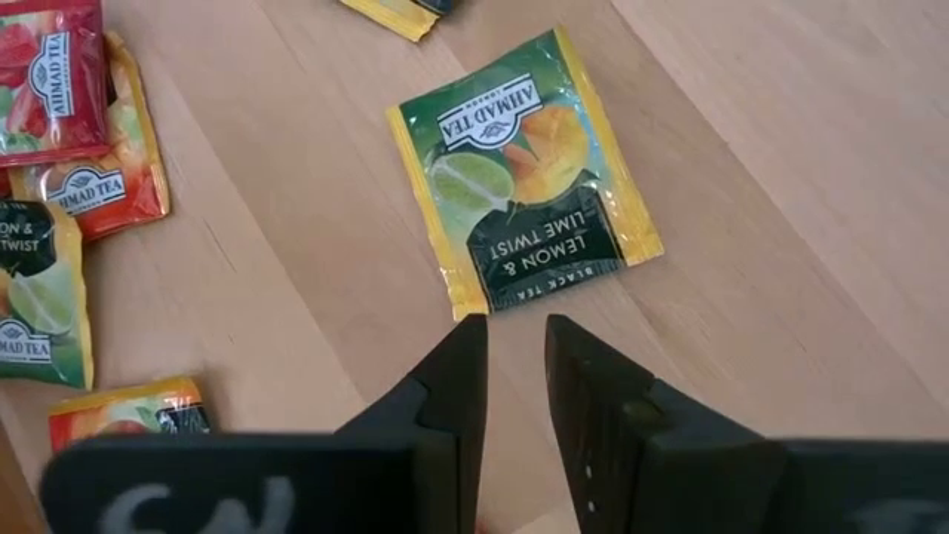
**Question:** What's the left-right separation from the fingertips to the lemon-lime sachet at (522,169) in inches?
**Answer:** For the lemon-lime sachet at (522,169): 0.2 inches to the right.

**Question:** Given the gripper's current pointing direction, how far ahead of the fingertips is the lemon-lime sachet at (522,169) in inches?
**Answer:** About 2.1 inches along the axis.

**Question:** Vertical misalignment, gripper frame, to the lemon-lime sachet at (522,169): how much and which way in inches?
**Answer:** The lemon-lime sachet at (522,169) is 1.2 inches up.

